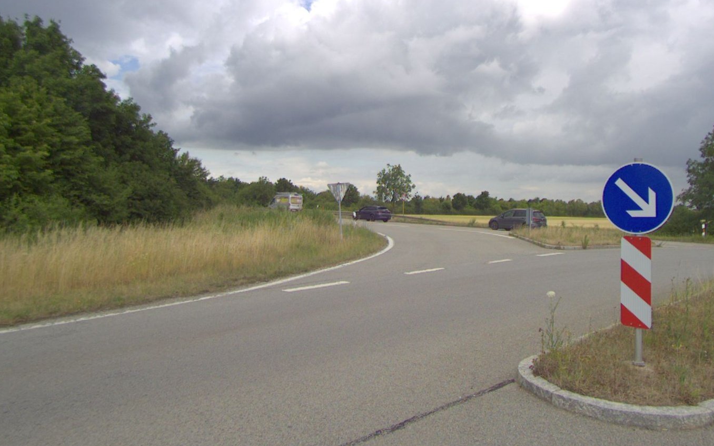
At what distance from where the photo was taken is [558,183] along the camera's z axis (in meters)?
4.77

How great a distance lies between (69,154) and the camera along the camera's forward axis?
851 inches

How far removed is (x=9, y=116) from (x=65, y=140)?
2.15 m

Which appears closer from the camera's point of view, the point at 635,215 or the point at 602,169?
the point at 635,215

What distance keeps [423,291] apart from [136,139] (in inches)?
933

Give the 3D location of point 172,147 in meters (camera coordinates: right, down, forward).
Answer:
(-12.93, -5.11, 36.05)

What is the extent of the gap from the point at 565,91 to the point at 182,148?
4152 centimetres

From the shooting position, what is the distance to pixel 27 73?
2185 cm

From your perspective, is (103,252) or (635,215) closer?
(635,215)

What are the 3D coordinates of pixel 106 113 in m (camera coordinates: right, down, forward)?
(-12.21, -5.13, 24.96)

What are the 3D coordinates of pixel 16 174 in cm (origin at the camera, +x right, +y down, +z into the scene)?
(-1265, -174, 1911)

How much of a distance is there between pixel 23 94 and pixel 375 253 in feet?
54.8

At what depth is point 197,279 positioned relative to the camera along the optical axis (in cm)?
1046

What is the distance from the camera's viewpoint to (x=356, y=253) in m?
15.5

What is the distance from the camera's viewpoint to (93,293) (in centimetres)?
860

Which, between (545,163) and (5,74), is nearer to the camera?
(545,163)

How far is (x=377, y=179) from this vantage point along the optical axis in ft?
206

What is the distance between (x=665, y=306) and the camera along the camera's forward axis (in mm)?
6607

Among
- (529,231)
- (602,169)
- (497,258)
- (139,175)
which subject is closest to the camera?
(602,169)

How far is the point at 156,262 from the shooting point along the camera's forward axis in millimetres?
12166

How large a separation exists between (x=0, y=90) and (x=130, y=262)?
15978mm

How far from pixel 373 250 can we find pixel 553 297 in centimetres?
826

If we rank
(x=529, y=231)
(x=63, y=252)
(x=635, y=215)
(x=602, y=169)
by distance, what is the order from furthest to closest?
1. (x=529, y=231)
2. (x=63, y=252)
3. (x=602, y=169)
4. (x=635, y=215)
